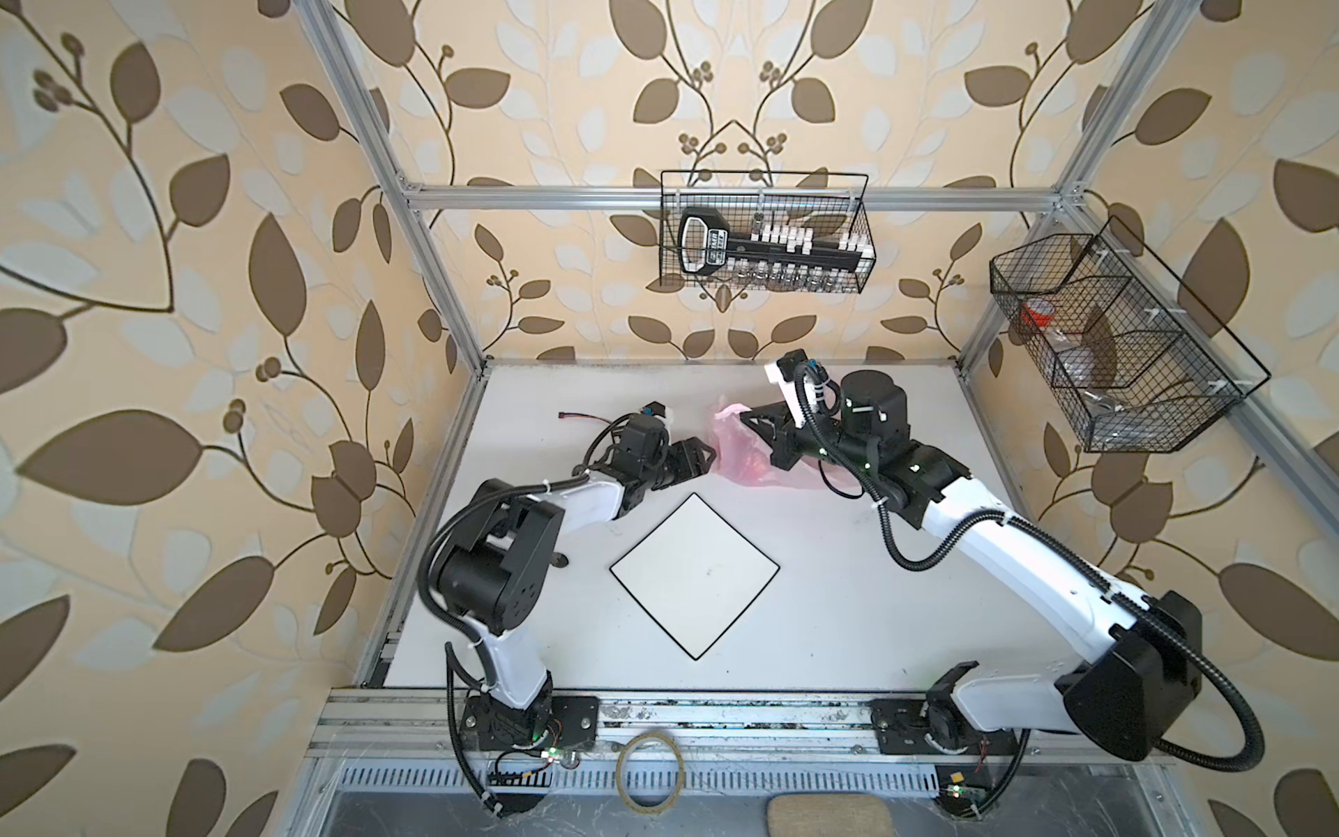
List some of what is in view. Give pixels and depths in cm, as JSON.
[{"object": "black wire back basket", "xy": [728, 232], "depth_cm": 84.0}, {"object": "black wire side basket", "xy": [1135, 362], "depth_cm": 74.3}]
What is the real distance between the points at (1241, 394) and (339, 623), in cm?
126.8
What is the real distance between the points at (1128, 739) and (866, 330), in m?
0.90
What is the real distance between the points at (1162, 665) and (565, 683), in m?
0.73
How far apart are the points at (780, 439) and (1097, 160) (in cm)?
76.3
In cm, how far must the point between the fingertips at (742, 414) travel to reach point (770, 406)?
5.3
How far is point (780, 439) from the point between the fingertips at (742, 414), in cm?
10.7
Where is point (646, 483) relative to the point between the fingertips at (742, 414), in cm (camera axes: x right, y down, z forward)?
-13.9, 10.1, 2.4
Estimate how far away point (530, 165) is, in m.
0.92
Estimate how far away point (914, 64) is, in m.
0.79
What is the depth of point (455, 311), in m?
1.14
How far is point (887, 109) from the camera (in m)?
0.84
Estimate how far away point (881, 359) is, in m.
1.26
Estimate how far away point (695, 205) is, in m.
0.93
